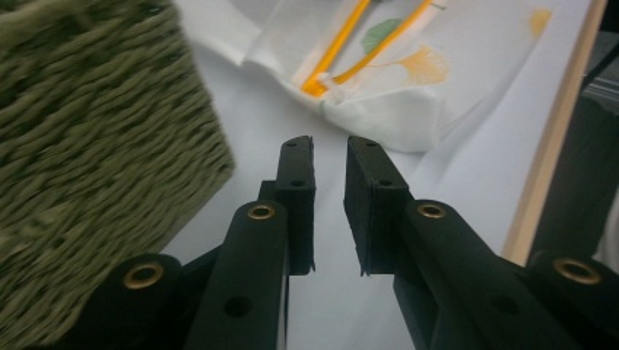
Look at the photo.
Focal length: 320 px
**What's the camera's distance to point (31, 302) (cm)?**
Close to 11.8 cm.

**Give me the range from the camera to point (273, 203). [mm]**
Around 81 mm.

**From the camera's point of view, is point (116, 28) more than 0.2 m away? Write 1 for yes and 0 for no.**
0

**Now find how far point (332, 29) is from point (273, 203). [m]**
Around 0.222 m.

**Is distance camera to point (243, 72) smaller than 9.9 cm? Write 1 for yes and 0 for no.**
0

